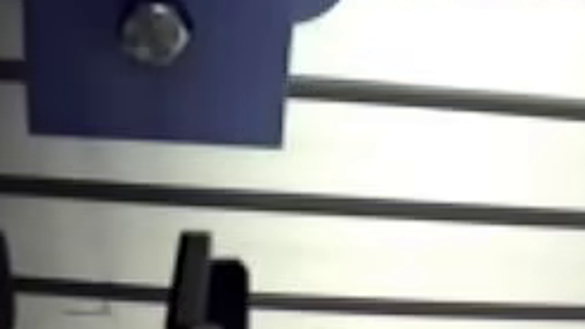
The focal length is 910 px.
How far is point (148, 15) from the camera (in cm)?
23.2
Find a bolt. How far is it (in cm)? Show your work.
Position in the image: (155, 31)
Endpoints: (119, 33), (190, 33)
Apparent size = 190 - 119 = 71 px
True size: about 1.9 cm
Depth = focal length * true size / apparent size = 910 * 1.9 / 71 = 24.4 cm
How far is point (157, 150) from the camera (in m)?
0.343
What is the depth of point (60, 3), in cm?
23.8
